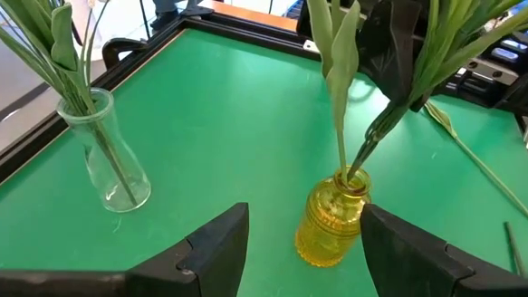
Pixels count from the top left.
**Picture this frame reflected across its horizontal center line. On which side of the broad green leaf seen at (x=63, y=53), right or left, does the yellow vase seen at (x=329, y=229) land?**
right

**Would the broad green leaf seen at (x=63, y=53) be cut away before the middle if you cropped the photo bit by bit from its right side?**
no

